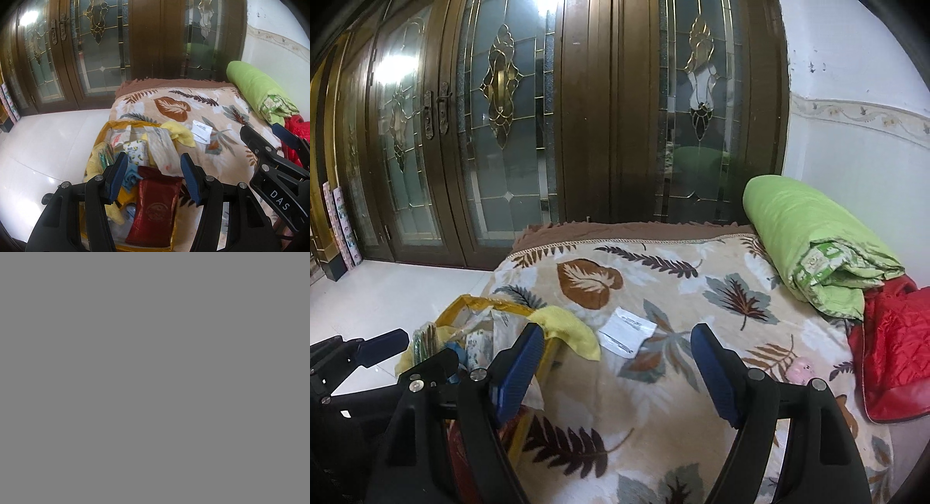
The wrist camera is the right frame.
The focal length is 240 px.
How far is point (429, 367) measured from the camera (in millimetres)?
96

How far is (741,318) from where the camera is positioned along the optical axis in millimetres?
363

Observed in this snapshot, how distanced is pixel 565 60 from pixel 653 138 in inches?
19.03

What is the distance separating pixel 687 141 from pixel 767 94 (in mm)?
442

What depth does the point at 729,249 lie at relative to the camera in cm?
52.9

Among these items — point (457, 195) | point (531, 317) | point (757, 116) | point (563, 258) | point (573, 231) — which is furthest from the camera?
point (457, 195)

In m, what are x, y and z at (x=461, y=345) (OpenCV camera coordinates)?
(-0.196, 0.104, 0.243)

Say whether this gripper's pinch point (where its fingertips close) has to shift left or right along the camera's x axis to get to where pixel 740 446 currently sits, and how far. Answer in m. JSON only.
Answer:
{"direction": "right", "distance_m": 0.032}

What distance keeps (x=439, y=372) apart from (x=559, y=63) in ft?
3.36

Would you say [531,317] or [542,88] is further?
[542,88]

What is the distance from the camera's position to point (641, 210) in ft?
3.26

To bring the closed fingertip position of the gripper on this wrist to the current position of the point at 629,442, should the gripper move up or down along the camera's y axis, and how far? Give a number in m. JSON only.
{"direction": "down", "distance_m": 0.159}

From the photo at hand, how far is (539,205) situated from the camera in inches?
40.06

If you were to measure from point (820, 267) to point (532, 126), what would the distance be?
1.04m

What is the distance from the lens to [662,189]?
95.0cm

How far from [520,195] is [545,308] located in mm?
862

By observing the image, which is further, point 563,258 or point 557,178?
point 557,178

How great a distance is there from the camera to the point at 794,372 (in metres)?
0.24

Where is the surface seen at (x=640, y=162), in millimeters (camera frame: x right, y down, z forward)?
(92, -396, 882)

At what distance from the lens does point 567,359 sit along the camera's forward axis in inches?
11.55

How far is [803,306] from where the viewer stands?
13.81 inches

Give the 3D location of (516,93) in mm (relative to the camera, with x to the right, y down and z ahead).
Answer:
(-418, -704, 743)

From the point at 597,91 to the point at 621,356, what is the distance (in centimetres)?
88.6

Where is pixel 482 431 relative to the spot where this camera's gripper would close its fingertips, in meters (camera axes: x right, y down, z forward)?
(-0.037, 0.009, -0.085)

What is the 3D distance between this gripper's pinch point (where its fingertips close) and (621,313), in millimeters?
233

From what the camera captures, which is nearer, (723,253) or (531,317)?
(531,317)

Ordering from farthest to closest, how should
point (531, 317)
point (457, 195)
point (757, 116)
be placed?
point (457, 195), point (757, 116), point (531, 317)
